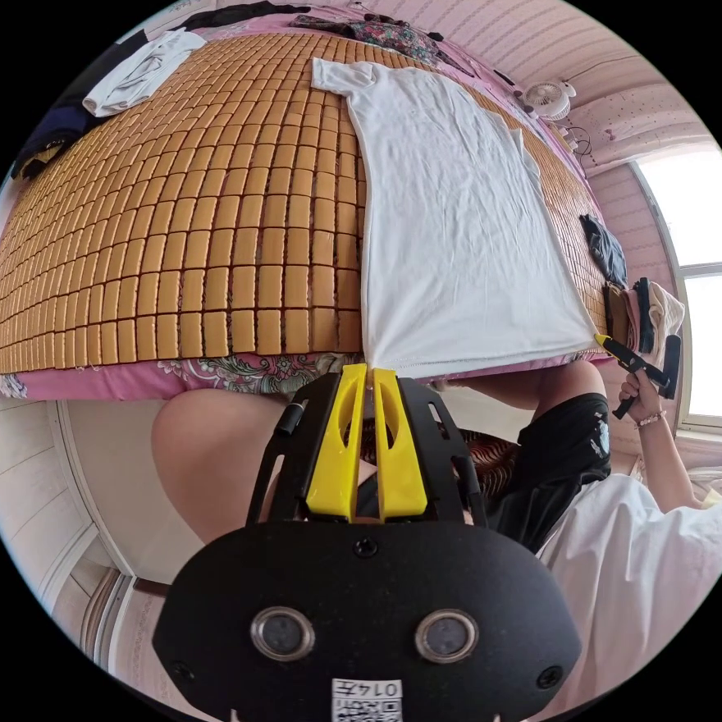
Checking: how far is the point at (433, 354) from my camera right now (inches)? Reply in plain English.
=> Seen from the camera, the point at (433, 354) lies at a depth of 9.0 inches.
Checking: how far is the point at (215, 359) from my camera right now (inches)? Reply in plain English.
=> Seen from the camera, the point at (215, 359) lies at a depth of 6.9 inches.
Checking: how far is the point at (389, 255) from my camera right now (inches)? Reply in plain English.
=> Seen from the camera, the point at (389, 255) lies at a depth of 8.4 inches.
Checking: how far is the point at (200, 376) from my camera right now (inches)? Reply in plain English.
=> Seen from the camera, the point at (200, 376) lies at a depth of 7.0 inches.
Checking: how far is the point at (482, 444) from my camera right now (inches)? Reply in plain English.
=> Seen from the camera, the point at (482, 444) lies at a depth of 15.1 inches.
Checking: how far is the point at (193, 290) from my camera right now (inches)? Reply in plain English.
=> Seen from the camera, the point at (193, 290) lies at a depth of 6.3 inches.
